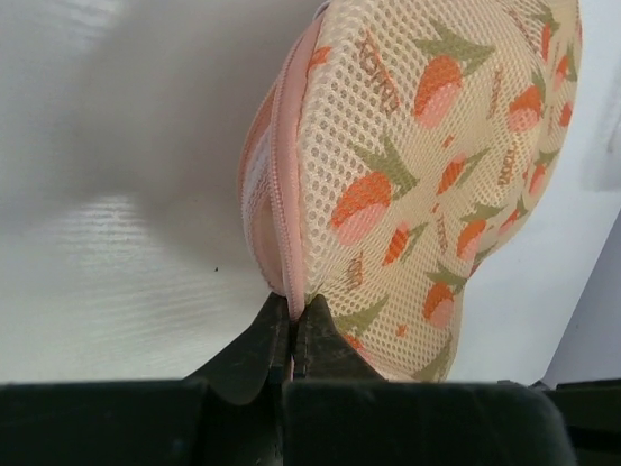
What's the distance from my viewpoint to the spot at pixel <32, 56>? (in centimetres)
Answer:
Around 13.6 centimetres.
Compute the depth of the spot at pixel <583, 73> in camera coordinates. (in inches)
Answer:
Around 15.0 inches.
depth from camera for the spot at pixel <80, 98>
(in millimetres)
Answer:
Around 149 millimetres.
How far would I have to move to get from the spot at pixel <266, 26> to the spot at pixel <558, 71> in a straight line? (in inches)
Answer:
Around 5.4 inches.
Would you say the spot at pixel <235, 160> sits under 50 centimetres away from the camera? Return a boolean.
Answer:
True
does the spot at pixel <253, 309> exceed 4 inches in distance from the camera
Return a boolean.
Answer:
True
